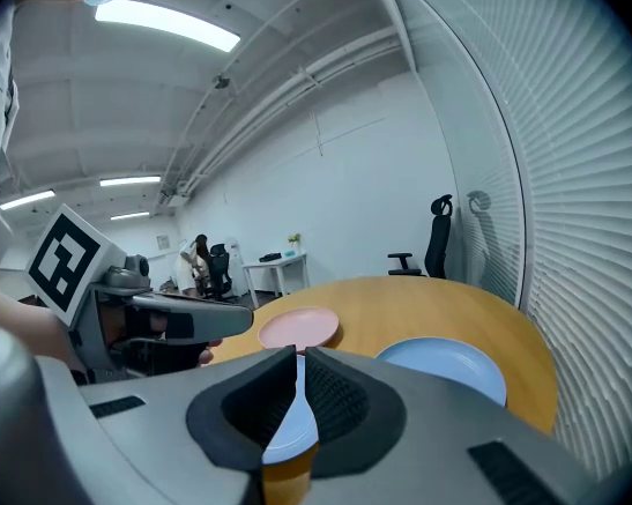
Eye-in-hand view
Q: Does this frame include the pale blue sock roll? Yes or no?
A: no
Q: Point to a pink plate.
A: (299,327)
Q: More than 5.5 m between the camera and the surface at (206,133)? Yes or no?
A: no
